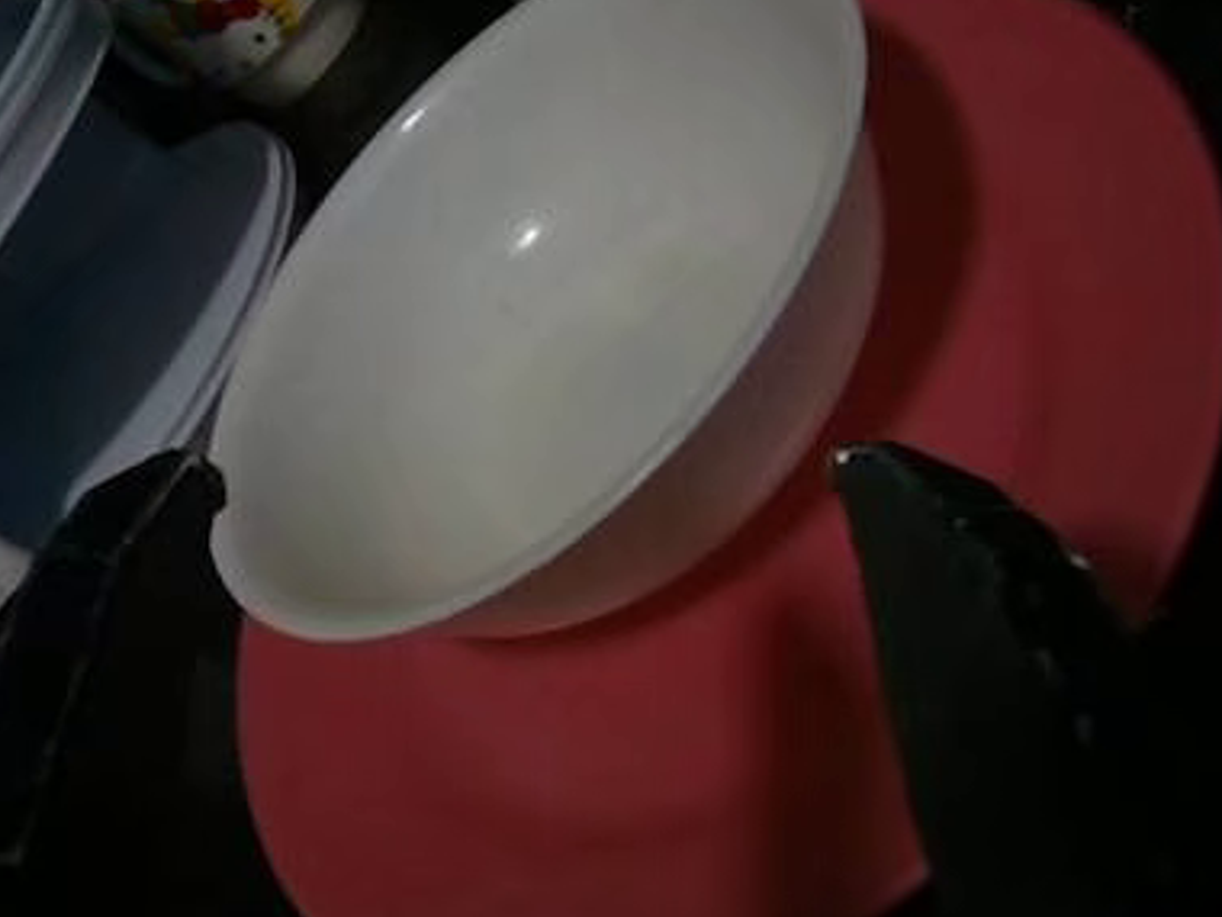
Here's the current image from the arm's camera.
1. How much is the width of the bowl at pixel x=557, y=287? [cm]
about 12.9 cm
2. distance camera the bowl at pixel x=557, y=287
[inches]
about 10.6 in
